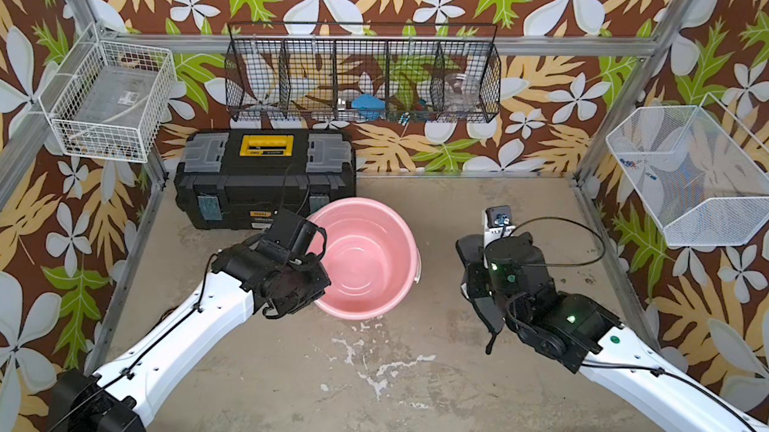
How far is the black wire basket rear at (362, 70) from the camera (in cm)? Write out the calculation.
Physical size ≈ 19.2 cm
Edges: (362, 115), (363, 24)
Apparent size = sqrt((363 - 362)^2 + (115 - 24)^2) = 91 px
Focal length ≈ 440 px
Distance = focal length * physical size / apparent size = 440 * 19.2 / 91 = 92.8 cm
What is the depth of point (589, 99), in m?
1.09
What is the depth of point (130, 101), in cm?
87.2
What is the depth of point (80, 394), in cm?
41.4
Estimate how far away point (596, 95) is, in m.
1.07
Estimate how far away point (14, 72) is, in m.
0.72
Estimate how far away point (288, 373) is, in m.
0.90
